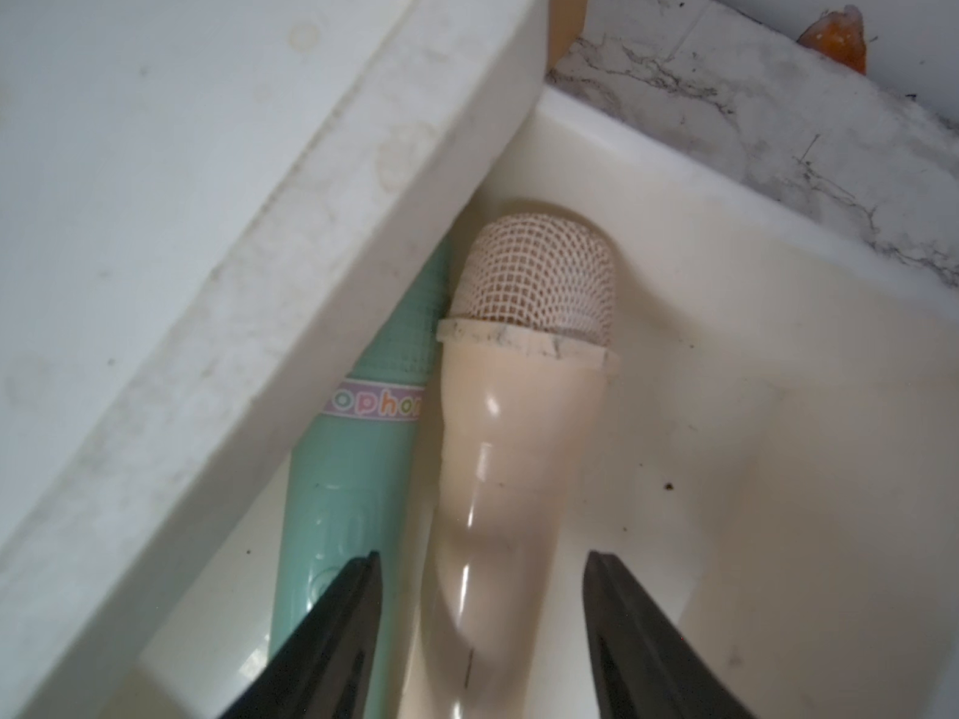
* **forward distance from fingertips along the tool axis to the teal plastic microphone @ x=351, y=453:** 0.02 m
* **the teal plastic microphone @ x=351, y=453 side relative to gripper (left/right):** left
